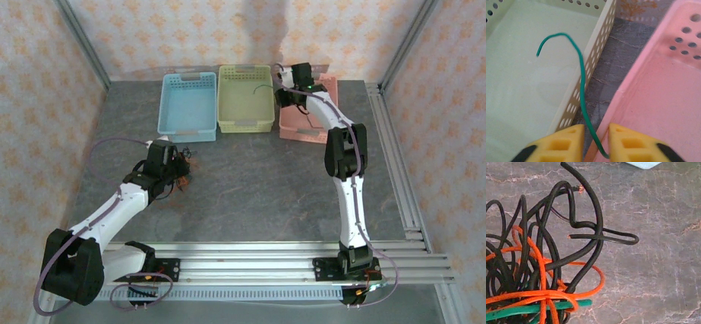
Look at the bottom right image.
1. Could you check if the spot at (608,252) is closer to the camera than 10 cm?
a. Yes b. No
b
2. Find the real distance, not the image one, between the spot at (676,283) and the spot at (508,197).
a. 15.2 cm b. 8.6 cm
a
3. From the camera, how far is the spot at (508,182)?
a. 34.3 cm b. 20.4 cm c. 12.1 cm d. 7.2 cm
b
